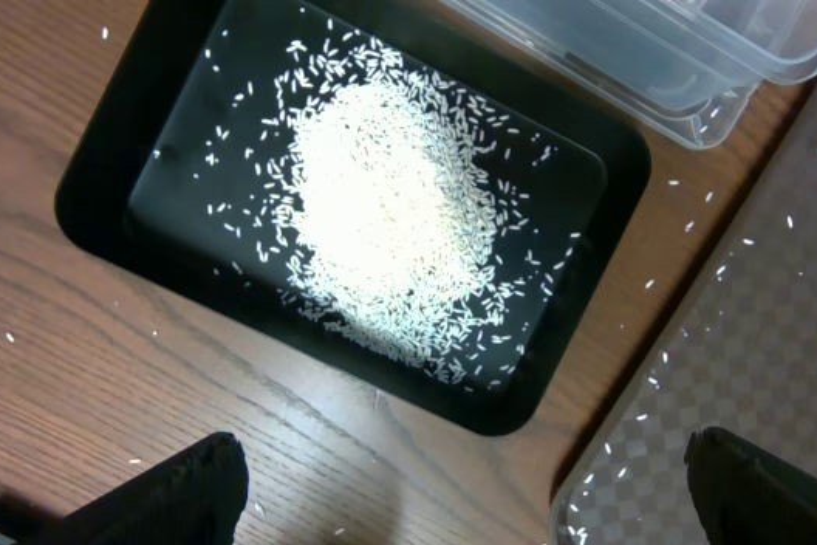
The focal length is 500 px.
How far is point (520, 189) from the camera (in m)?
0.304
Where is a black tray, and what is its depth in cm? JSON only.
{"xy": [130, 200], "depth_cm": 28.8}
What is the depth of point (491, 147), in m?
0.301
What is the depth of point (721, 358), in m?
0.318
